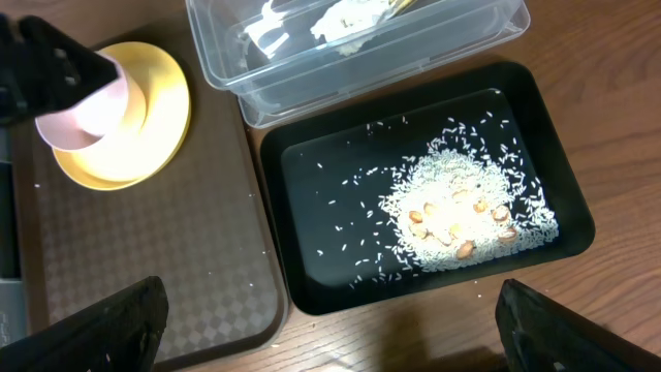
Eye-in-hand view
How far into the scene is the spot at [166, 116], counting from the camera? approximately 39.8 cm
What's the distance to the spot at [562, 205] from the camera position? approximately 30.9 cm
How far does the camera sit from the spot at [384, 138]? approximately 35.4 cm
Guess how far the spot at [483, 99] is from the lens. approximately 34.3 cm
The spot at [384, 138] and the spot at [153, 152]: distance? approximately 26.8 cm
the camera and the spot at [153, 152] more than 90 cm apart? no
What's the depth to the spot at [607, 289]? approximately 29.7 cm
Need depth of the spot at [209, 78] from the camera. approximately 28.8 cm
